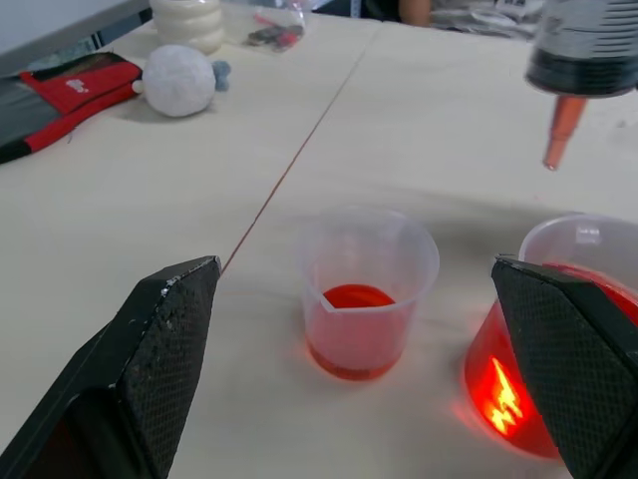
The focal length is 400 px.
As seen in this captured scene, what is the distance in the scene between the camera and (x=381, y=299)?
0.249 m

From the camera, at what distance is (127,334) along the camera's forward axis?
0.063m

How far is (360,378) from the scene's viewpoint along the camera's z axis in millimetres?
237

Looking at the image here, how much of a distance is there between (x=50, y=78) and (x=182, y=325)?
0.531 meters

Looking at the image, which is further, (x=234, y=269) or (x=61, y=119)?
(x=61, y=119)

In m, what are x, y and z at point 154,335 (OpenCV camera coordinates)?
(-0.028, 0.016, 0.066)

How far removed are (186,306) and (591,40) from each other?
23.2cm

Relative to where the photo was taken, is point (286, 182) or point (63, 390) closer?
point (63, 390)

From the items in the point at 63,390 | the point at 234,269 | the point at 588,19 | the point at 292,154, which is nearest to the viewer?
the point at 63,390

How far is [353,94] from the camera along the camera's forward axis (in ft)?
1.610

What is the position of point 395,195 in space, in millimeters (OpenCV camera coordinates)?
(69, -43, 359)

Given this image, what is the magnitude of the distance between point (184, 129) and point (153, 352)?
0.409 m

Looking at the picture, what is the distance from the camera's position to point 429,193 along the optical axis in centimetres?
35.9

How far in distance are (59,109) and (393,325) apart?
431 millimetres

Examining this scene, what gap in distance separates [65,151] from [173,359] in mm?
419

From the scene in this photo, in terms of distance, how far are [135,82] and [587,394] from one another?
0.478m

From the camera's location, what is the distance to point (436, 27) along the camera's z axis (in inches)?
40.87

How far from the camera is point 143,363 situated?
0.062 m

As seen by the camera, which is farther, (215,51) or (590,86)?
(215,51)

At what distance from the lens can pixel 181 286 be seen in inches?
3.07

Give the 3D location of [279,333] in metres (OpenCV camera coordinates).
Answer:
(-0.026, 0.060, 0.260)

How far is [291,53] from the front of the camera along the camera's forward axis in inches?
22.60

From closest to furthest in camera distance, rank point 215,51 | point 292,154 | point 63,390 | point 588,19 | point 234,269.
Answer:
point 63,390 < point 588,19 < point 234,269 < point 292,154 < point 215,51
